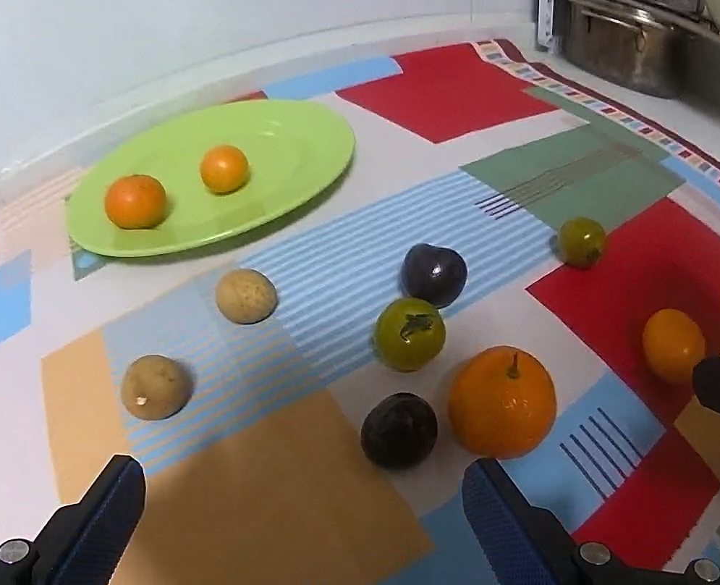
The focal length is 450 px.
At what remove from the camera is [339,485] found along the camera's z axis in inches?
5.85

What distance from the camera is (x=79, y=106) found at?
12.72 inches

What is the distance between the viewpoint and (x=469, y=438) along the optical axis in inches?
5.59

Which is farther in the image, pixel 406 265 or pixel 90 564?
pixel 406 265

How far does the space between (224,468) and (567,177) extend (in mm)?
290

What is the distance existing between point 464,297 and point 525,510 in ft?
0.451

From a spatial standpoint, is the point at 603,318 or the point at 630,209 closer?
the point at 603,318

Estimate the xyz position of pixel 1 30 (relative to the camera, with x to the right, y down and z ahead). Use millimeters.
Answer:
(-287, -238, 233)

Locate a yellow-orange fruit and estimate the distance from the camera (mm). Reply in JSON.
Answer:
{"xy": [671, 344], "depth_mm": 157}

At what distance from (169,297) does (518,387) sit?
17.9cm

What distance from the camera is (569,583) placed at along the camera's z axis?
0.199 feet

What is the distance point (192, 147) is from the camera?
345mm

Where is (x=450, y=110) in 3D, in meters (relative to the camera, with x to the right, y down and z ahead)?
(0.085, -0.166, 0.376)

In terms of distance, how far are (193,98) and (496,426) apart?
15.11 inches

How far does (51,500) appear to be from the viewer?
0.140 meters

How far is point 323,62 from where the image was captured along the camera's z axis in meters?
0.423

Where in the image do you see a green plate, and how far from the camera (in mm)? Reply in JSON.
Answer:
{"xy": [308, 154], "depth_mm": 305}

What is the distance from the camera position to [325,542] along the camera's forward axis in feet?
0.437

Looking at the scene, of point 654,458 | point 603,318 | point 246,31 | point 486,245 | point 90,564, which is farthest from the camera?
point 246,31
